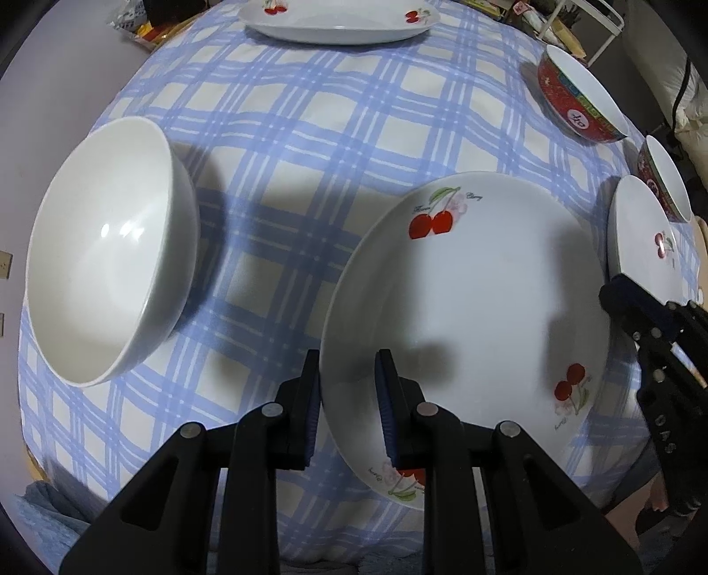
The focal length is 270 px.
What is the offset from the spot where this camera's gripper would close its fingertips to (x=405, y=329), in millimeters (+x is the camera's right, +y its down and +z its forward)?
(28, -14, 4)

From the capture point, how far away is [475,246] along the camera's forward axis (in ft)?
0.440

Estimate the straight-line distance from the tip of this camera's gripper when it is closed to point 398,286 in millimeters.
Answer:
42

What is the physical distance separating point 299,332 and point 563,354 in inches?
6.52

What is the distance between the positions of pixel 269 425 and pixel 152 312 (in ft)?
0.194

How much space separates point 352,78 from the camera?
15.1 cm

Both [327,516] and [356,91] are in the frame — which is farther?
[356,91]

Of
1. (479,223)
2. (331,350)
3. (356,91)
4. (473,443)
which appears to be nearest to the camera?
(473,443)

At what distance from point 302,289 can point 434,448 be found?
101 mm

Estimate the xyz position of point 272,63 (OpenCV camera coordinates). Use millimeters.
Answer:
(-60, -174, 152)

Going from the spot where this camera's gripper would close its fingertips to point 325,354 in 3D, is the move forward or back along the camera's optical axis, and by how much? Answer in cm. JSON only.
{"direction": "back", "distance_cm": 2.4}

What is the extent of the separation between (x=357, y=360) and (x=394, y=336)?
2.4 centimetres

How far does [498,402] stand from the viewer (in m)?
0.132

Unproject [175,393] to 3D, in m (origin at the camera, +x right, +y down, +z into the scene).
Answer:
(-0.102, 0.062, 0.128)

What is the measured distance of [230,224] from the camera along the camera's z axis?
0.141 m

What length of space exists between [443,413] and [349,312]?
5.7cm

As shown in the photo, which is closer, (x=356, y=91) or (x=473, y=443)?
(x=473, y=443)

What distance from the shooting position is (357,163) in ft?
0.480

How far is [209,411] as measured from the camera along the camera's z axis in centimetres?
12.9

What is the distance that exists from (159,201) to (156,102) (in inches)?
4.79

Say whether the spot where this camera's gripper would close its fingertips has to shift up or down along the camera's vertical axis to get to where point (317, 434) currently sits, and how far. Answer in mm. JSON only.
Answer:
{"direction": "down", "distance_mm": 42}

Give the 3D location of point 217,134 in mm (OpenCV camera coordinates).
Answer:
(-87, -102, 144)

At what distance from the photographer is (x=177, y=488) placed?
4.1 centimetres

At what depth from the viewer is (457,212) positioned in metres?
0.126

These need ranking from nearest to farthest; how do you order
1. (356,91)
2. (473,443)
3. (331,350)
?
(473,443)
(331,350)
(356,91)

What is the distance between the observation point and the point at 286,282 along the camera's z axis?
14.0cm

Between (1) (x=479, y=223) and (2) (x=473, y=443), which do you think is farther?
(1) (x=479, y=223)
